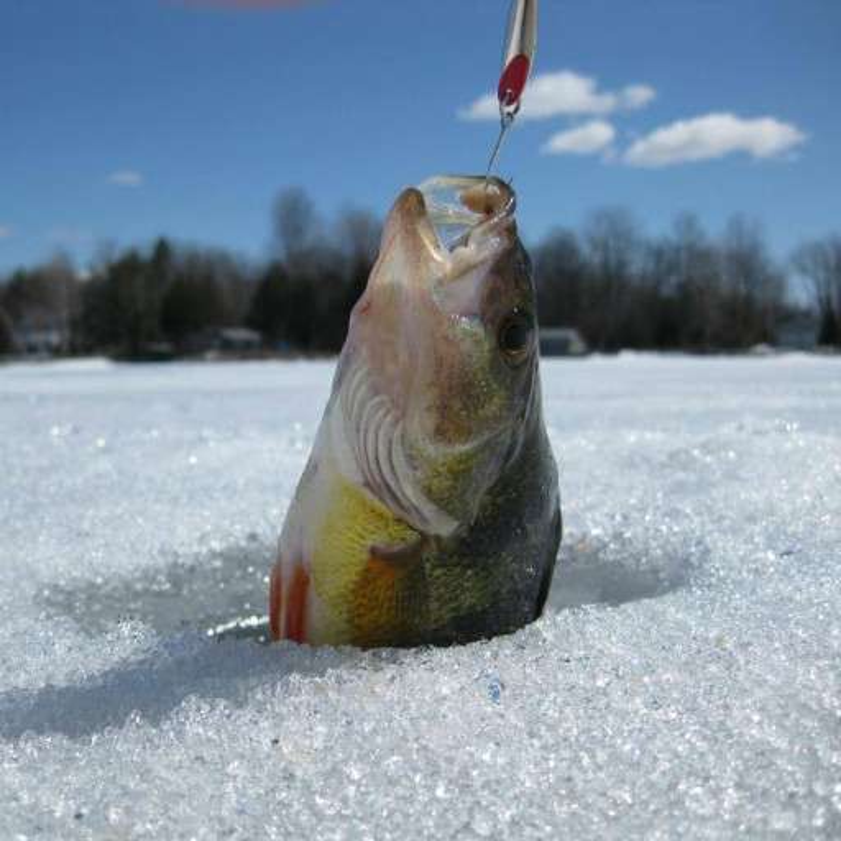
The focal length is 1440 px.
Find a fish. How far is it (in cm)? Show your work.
Location: (427, 442)
Endpoints: (391, 646), (477, 176)
Span in the image = sqrt((477 - 391)**2 + (646 - 176)**2) = 478 px
True span ~ 12.5 cm
Distance from the camera = focal length * true span / span in the image = 1440 * 12.5 / 478 = 37.7 cm
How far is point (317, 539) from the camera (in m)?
0.389
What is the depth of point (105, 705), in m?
0.345
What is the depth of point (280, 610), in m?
0.405
